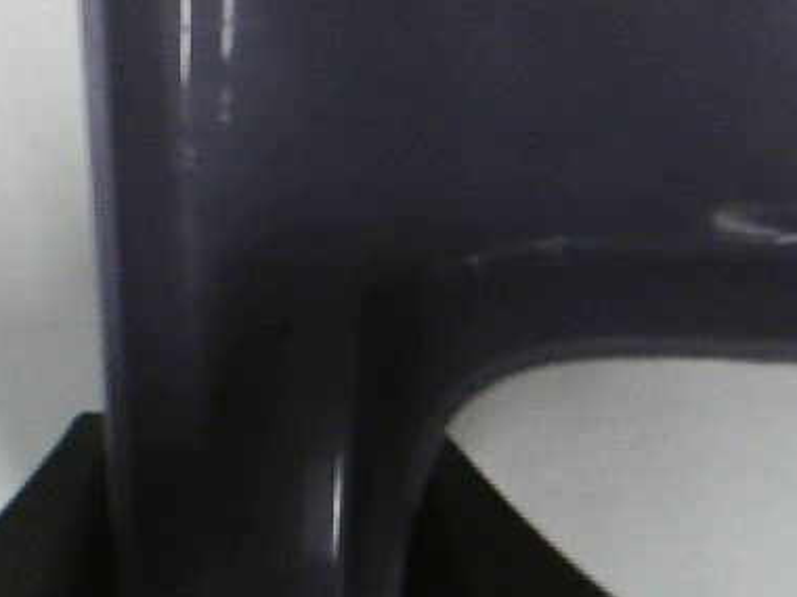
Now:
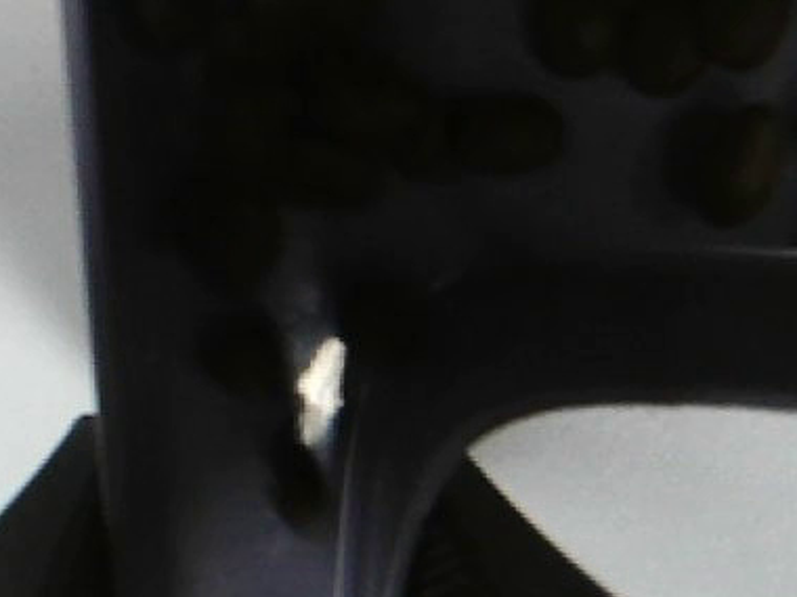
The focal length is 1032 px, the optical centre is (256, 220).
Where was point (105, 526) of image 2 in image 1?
on the gripper
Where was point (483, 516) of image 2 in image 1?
on the gripper
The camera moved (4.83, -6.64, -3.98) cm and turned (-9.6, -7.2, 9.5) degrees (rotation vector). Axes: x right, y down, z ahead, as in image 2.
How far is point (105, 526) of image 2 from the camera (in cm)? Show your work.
Same point in image 1: it moves with the camera, so can't triangulate
Depth by eye ≈ 10.2 cm
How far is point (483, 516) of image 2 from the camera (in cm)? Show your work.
Same point in image 1: it moves with the camera, so can't triangulate
Depth by eye ≈ 9.4 cm
